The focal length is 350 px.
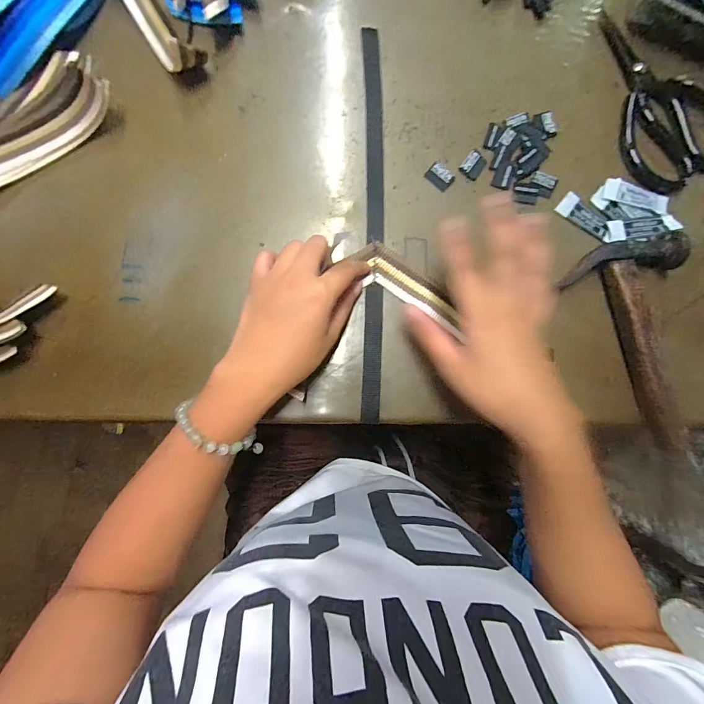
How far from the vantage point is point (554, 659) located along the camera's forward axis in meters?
0.177

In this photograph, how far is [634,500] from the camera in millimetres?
566

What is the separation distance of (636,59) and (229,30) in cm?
39.0

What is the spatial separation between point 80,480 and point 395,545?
289 millimetres

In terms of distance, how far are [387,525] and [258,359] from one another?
16.1cm

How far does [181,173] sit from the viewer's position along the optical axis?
0.312m

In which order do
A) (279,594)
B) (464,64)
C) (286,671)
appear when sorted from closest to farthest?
(286,671) → (279,594) → (464,64)

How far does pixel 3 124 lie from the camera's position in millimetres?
308

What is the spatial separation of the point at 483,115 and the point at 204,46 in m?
0.270

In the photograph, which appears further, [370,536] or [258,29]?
[258,29]

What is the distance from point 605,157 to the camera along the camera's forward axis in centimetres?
33.2

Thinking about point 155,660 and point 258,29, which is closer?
point 155,660

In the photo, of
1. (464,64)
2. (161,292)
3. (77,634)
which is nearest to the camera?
(77,634)

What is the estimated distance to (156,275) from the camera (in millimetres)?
306

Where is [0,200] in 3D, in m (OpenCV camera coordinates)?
(-0.307, -0.132, 0.302)

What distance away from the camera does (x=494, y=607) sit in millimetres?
198

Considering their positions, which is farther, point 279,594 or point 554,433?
point 554,433

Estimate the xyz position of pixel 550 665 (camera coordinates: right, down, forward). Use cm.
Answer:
(10.0, 15.8, 17.4)

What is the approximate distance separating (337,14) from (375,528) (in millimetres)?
462

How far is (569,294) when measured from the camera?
391 mm

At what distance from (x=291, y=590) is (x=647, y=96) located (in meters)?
0.514

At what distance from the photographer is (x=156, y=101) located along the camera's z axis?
31.6 cm

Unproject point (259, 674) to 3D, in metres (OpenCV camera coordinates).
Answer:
(-0.041, 0.145, 0.155)
